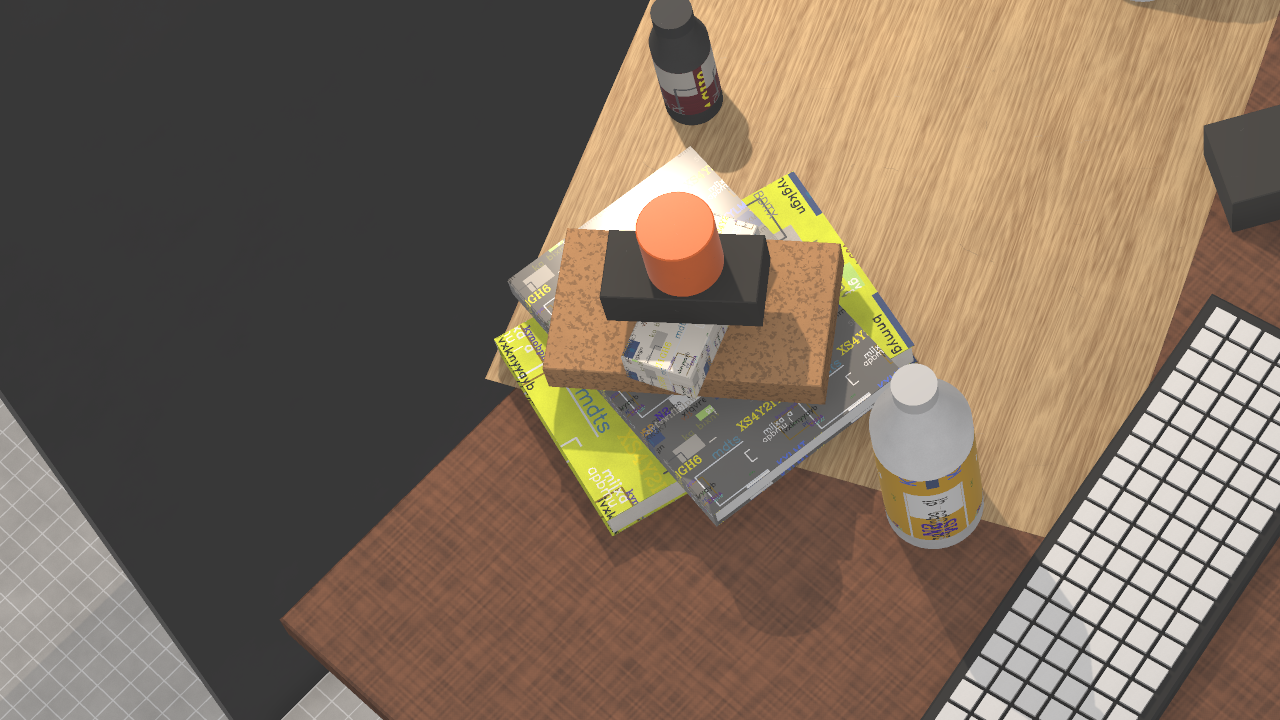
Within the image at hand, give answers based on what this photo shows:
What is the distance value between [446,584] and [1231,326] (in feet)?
1.87

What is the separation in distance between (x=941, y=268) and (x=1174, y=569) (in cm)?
28.9

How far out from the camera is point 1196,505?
2.26m

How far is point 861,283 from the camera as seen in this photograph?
236.0 cm

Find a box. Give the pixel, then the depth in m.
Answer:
[705, 307], 2.248 m

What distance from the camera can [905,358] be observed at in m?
2.34

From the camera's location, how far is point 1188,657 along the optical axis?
7.254ft

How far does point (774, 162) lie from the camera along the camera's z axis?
2.44m

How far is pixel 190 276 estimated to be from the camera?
2.58 m

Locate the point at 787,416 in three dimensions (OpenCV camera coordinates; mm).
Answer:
(101, 39, 2299)

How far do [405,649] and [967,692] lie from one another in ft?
1.27

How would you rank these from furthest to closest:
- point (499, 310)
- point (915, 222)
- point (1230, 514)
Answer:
point (499, 310) → point (915, 222) → point (1230, 514)

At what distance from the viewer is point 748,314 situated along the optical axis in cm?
224.9

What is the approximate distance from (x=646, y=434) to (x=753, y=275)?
0.14 m

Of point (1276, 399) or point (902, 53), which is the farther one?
point (902, 53)

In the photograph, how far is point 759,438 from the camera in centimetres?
229.4

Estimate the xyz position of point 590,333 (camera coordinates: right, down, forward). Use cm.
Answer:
(-3.4, -1.8, 231.8)
